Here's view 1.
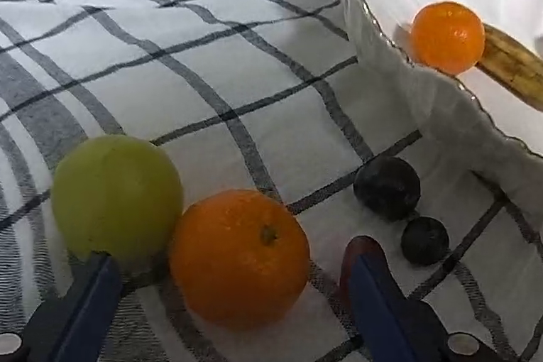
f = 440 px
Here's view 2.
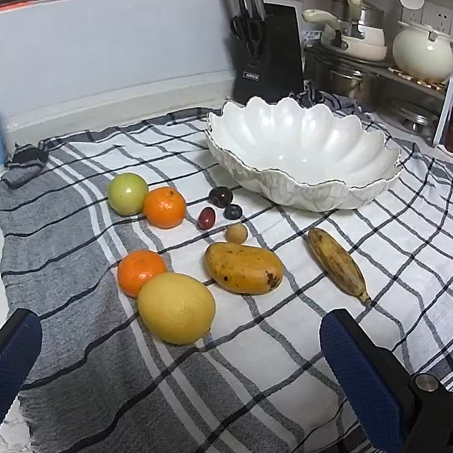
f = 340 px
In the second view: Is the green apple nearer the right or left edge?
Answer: left
